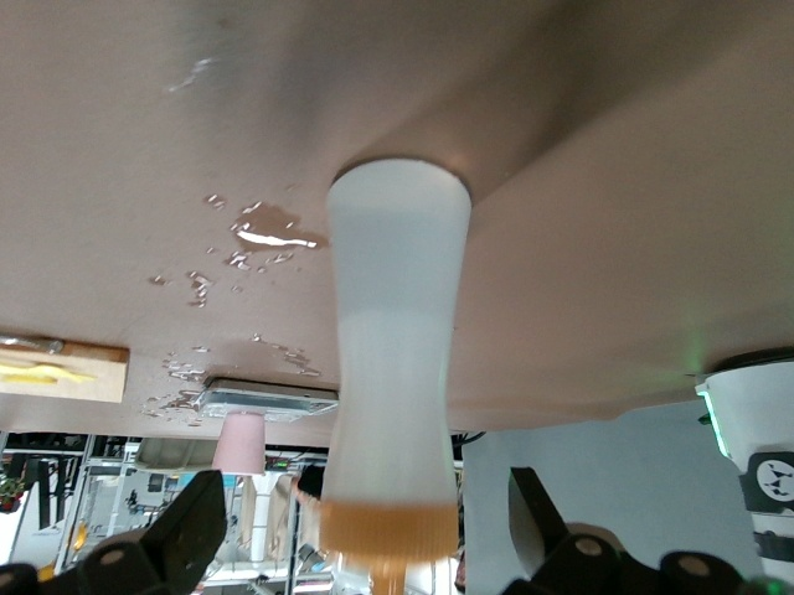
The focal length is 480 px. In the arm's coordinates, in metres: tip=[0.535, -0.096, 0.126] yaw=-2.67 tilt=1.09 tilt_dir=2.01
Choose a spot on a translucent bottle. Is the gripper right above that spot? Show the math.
Translucent bottle: at (398, 211)
Spot straight below the gripper: (385, 193)
Gap right in the picture ≈ 0.006 m
Gap up in the picture ≈ -0.010 m
Picture right, in the arm's axes = (cos(yaw), sin(yaw)) = (cos(-2.67), sin(-2.67)) = (-0.891, -0.454)
Picture up, in the arm's axes = (-sin(yaw), cos(yaw)) = (0.454, -0.891)
Move = gap right × picture right + gap up × picture up = 0.006 × (-0.891, -0.454) + (-0.010) × (0.454, -0.891) = (-0.010, 0.006) m
Goal = tip + move = (0.535, -0.096) + (-0.010, 0.006) = (0.525, -0.090) m
Distance to move = √((-0.010)² + 0.006²) = 0.012 m
Lined up (within 0.02 m)? 0.012 < 0.02, so yes
